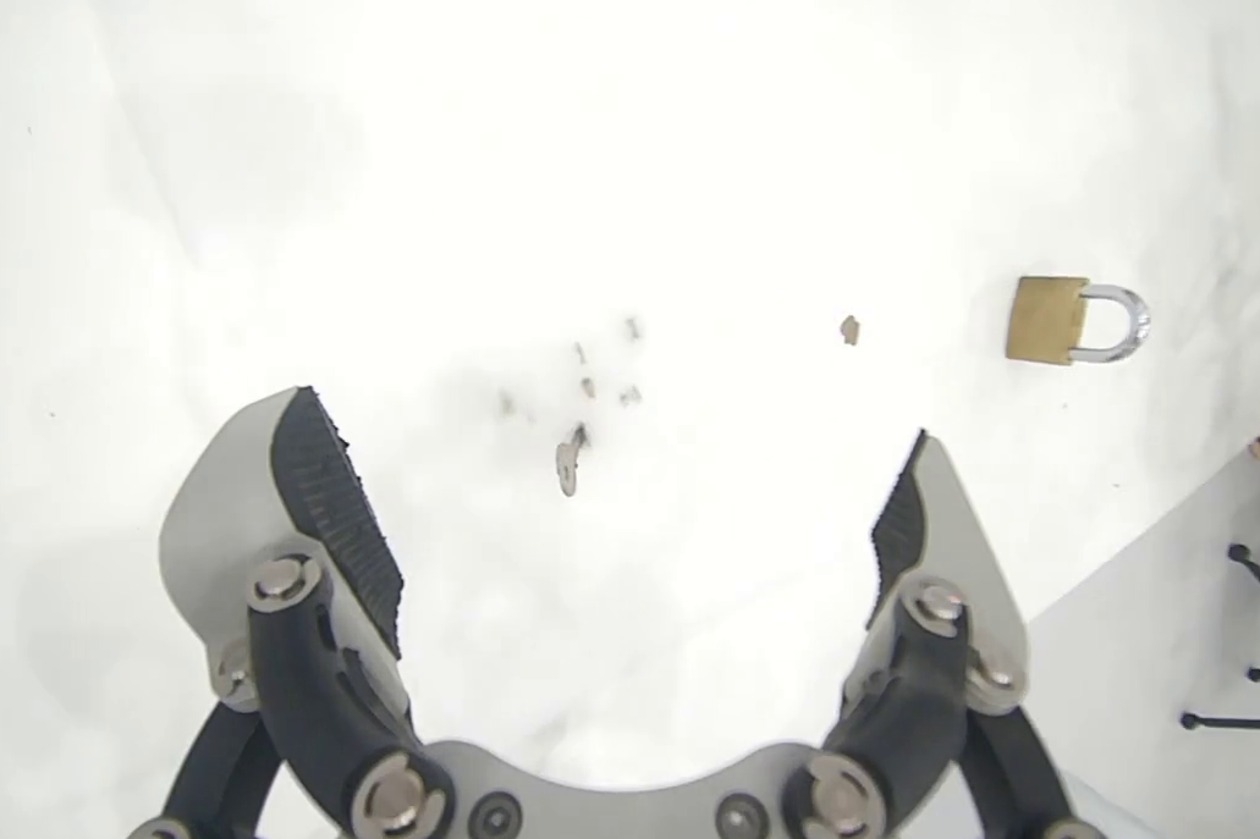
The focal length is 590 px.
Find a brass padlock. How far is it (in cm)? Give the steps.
Location: (1049, 304)
Opposite edges: (1077, 360), (1079, 277)
Apparent span = sqrt((1079 - 1077)**2 + (360 - 277)**2) = 83 px
True span ~ 4.1 cm
Depth = focal length * true span / apparent span = 590 * 4.1 / 83 = 29.1 cm
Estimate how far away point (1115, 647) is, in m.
1.60
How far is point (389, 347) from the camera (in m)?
0.20
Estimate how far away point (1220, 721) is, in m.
1.87
